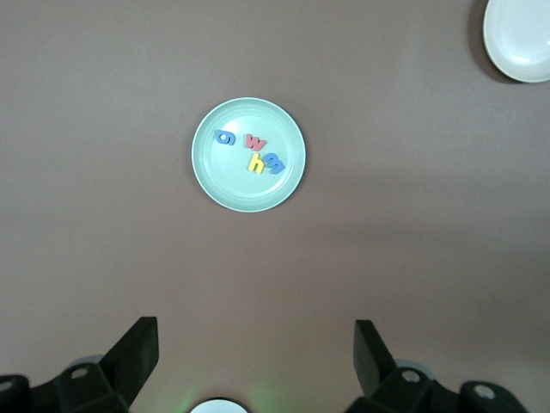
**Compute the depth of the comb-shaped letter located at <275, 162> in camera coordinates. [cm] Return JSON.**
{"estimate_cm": 60.3}

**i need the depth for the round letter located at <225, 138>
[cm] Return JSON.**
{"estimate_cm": 59.0}

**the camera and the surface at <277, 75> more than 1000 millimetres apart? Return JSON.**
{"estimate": false}

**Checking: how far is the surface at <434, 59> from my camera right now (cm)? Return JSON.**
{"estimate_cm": 58.7}

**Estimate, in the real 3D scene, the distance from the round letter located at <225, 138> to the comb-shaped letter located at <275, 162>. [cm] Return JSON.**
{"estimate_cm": 9.7}

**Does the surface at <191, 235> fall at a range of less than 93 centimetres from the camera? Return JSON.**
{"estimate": true}

